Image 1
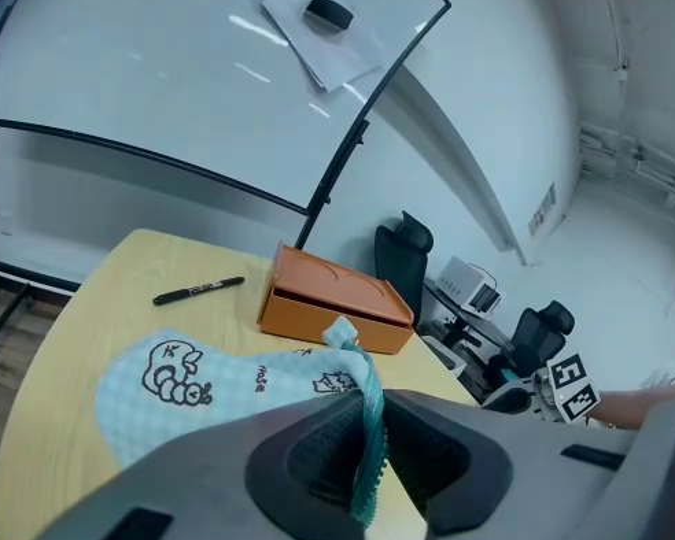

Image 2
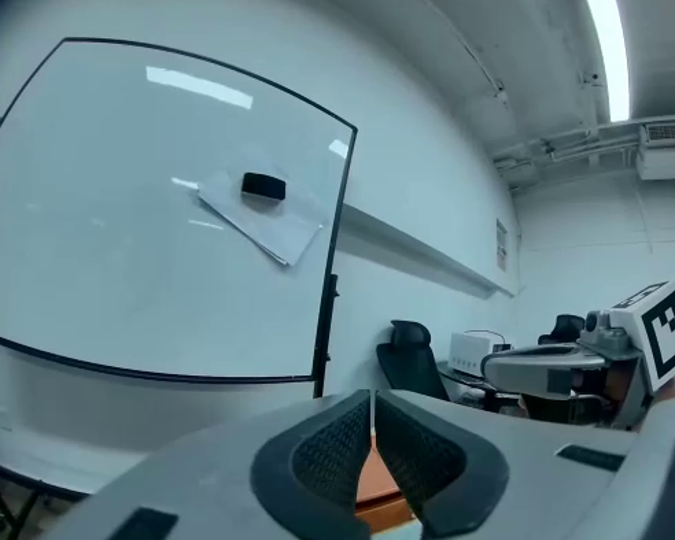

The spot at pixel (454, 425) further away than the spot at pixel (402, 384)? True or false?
false
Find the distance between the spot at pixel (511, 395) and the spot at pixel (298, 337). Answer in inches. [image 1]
About 14.7 in.
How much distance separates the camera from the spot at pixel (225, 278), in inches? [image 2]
The depth is 18.8 in.
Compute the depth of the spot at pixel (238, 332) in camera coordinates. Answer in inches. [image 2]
18.9 in.
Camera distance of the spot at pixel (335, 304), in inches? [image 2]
Maybe 37.5 in.
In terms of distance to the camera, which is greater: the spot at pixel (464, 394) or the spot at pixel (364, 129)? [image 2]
The spot at pixel (464, 394), it's more distant.
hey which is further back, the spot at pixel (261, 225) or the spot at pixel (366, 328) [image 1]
The spot at pixel (261, 225) lies farther out.
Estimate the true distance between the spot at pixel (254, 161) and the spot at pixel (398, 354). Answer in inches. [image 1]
Looks like 22.0 in.
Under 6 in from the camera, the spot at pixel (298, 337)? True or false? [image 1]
false
